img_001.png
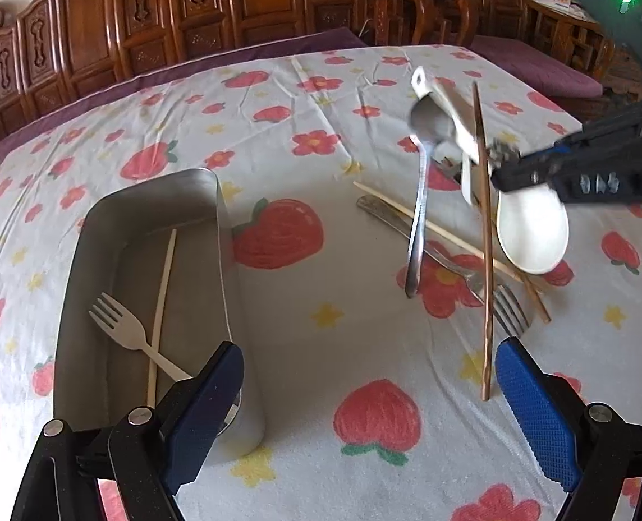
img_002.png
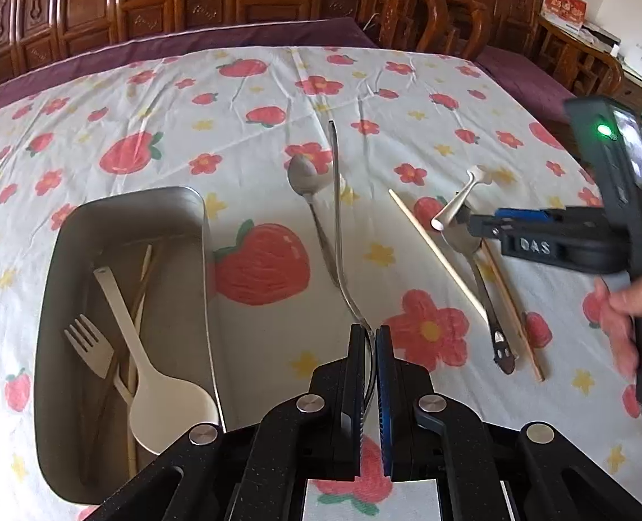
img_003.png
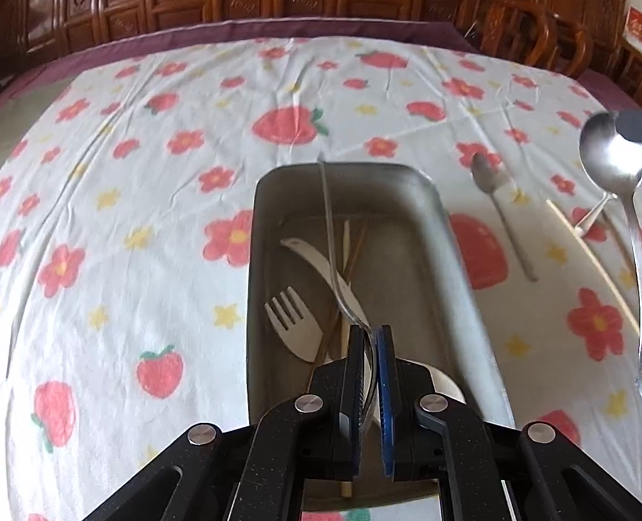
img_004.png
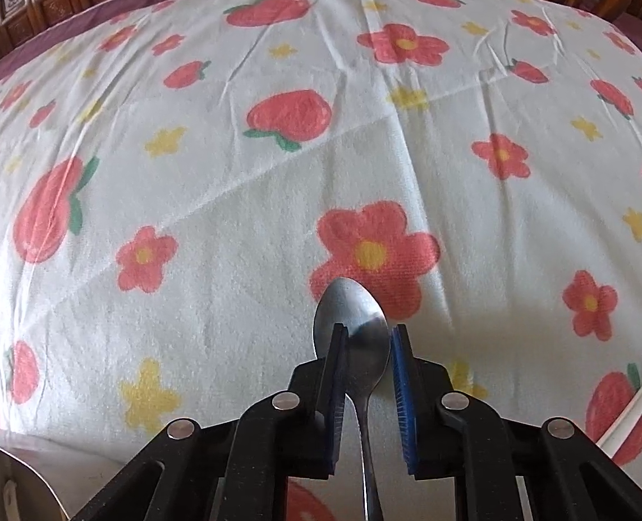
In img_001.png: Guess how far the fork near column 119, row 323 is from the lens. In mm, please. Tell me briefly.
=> Approximately 217 mm.
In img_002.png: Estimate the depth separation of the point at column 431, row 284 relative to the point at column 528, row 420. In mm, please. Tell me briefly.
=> Depth difference is 68 mm.
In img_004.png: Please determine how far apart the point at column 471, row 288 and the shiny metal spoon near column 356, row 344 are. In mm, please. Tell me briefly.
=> approx 55 mm
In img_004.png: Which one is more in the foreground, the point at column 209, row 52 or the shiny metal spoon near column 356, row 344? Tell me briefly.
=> The shiny metal spoon near column 356, row 344 is closest.
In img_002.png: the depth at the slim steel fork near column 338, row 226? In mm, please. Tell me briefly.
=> 295 mm or so.
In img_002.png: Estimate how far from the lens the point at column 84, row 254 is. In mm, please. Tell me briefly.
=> I'd estimate 233 mm.
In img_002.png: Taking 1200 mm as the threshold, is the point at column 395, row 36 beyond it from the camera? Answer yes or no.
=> no
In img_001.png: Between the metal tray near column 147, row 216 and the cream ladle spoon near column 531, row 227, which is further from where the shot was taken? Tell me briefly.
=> I think the metal tray.
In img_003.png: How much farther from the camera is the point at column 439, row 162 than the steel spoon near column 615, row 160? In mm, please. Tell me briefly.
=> By about 189 mm.
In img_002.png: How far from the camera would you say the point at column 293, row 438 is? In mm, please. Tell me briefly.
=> About 69 mm from the camera.
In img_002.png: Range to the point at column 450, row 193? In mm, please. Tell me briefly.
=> Estimated at 335 mm.
